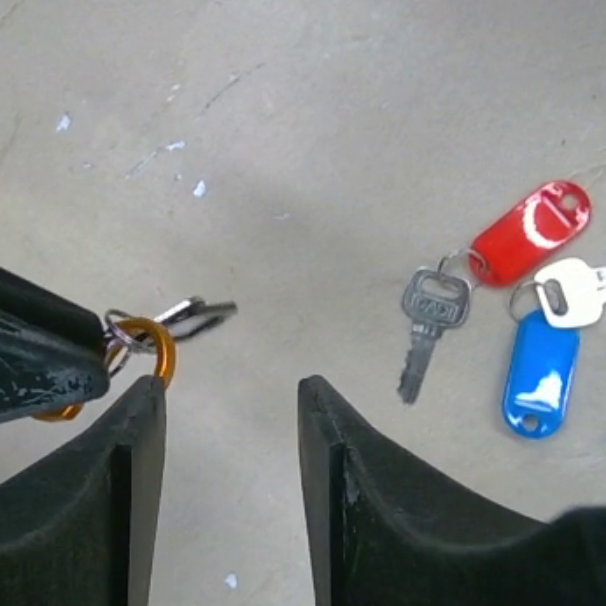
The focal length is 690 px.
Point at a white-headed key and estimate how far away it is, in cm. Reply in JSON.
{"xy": [584, 286], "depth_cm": 25.1}
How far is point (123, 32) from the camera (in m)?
0.30
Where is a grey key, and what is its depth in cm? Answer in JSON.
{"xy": [436, 298], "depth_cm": 26.5}
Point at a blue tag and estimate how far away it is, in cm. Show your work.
Position in the image: (545, 352)
Opposite edges: (528, 437), (550, 326)
Size in the image = sqrt((550 - 528)**2 + (437 - 326)**2) = 113 px
True size ~ 4.2 cm
Depth = focal length * true size / size in the image = 690 * 4.2 / 113 = 25.6 cm
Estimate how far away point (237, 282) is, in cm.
28.7
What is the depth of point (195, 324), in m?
0.29
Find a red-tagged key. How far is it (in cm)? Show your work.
Position in the image: (552, 212)
Opposite edges: (477, 274), (584, 189)
Size in the image = sqrt((584 - 477)**2 + (274 - 189)**2) = 137 px
True size ~ 4.9 cm
Depth = focal length * true size / size in the image = 690 * 4.9 / 137 = 24.7 cm
